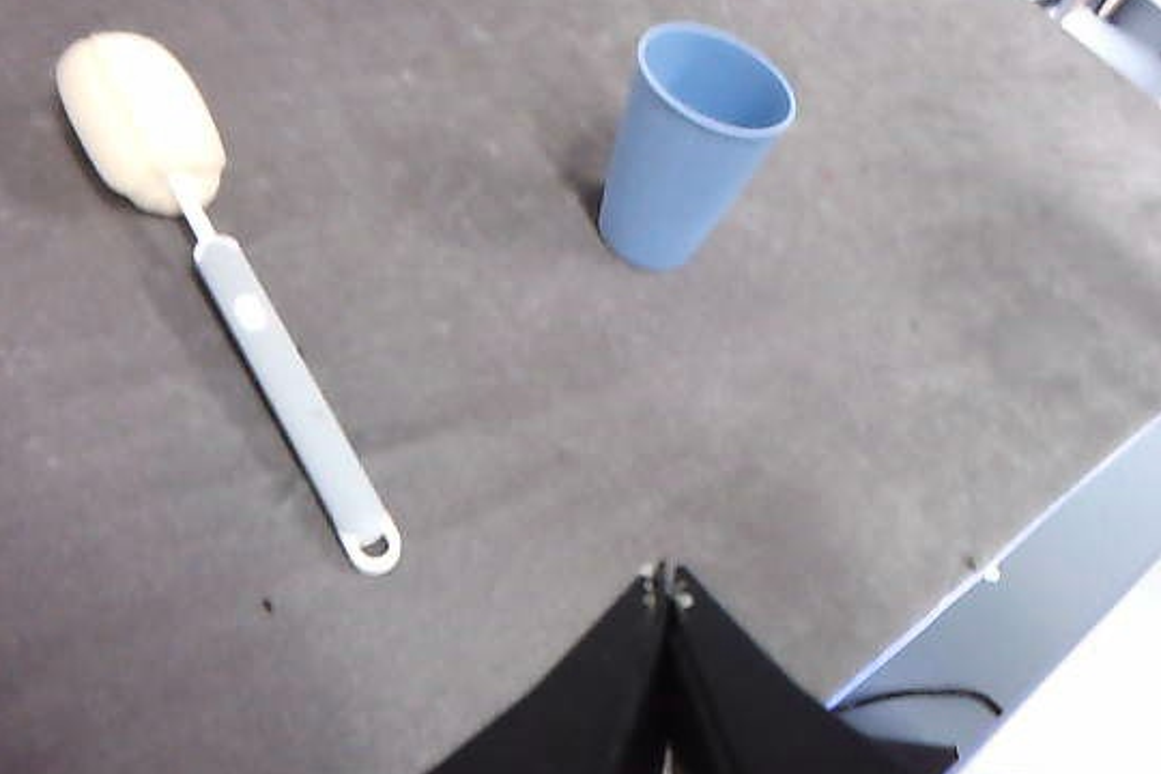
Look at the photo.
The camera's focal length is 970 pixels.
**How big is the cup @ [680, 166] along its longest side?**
Approximately 123 millimetres.

